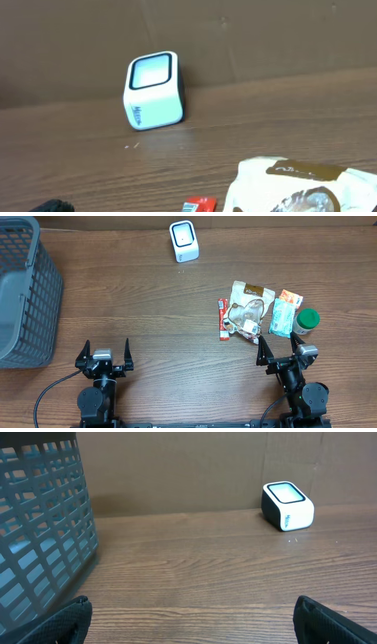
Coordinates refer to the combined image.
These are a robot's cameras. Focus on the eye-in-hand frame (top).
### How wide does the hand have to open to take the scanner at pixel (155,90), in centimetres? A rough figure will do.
9 cm.

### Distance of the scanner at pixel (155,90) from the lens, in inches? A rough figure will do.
21 in.

